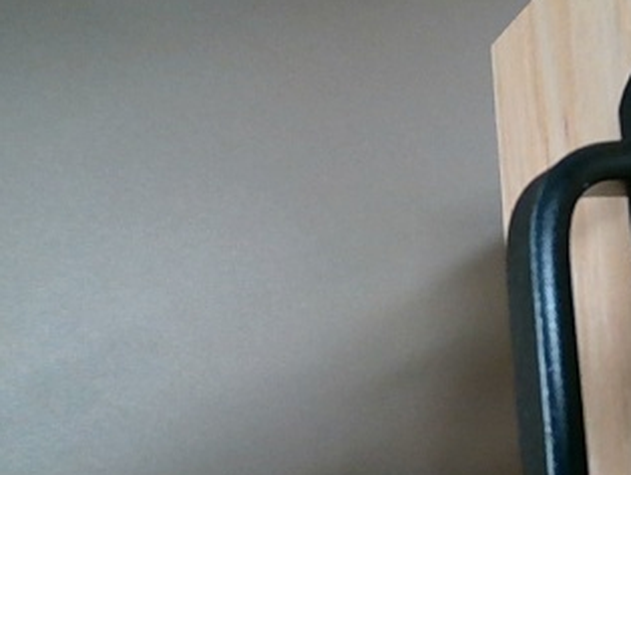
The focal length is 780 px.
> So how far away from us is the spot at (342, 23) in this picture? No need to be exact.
approx. 408 millimeters
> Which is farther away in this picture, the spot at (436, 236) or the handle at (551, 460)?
the spot at (436, 236)
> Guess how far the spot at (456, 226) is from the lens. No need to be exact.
approx. 395 millimeters
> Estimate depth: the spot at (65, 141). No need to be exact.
approx. 374 millimeters
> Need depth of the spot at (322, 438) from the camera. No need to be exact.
approx. 363 millimeters
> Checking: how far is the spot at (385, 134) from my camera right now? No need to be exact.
approx. 399 millimeters
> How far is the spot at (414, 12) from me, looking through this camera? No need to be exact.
approx. 415 millimeters
